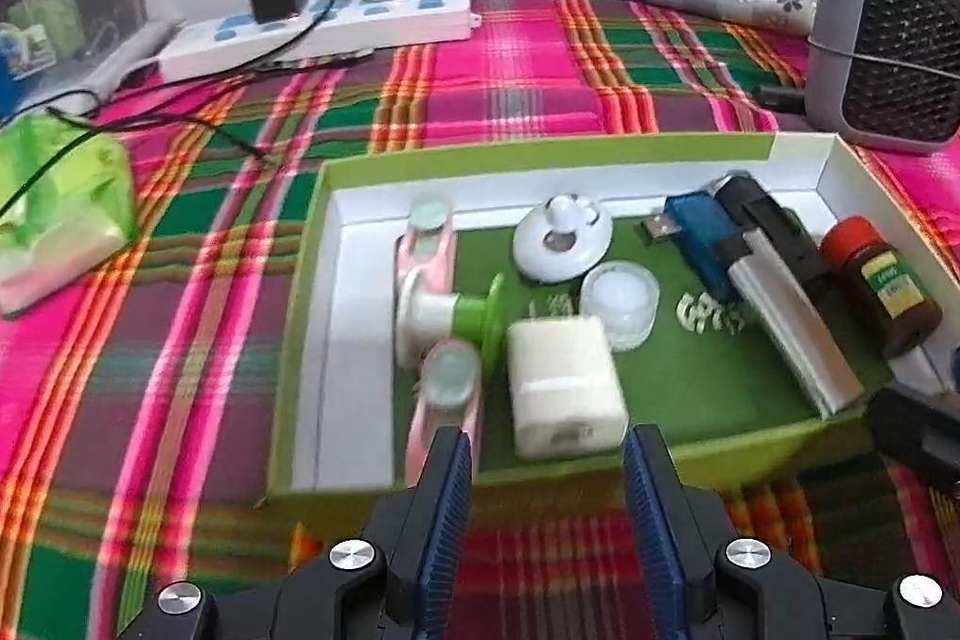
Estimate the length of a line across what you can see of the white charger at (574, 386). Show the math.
Real size ≈ 3.2 cm
Endpoints: (511, 392), (619, 382)
Size in the image = √((619 − 511)² + (392 − 382)²) = 108 px
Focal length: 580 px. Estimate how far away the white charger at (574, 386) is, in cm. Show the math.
Distance from the camera = focal length × real size ÷ size in the image = 580 × 3.2 ÷ 108 = 17.2 cm
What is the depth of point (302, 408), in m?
0.164
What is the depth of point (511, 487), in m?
0.138
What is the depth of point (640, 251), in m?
0.239
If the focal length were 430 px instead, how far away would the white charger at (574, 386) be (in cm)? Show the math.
Distance from the camera = focal length × real size ÷ size in the image = 430 × 3.2 ÷ 108 = 12.7 cm
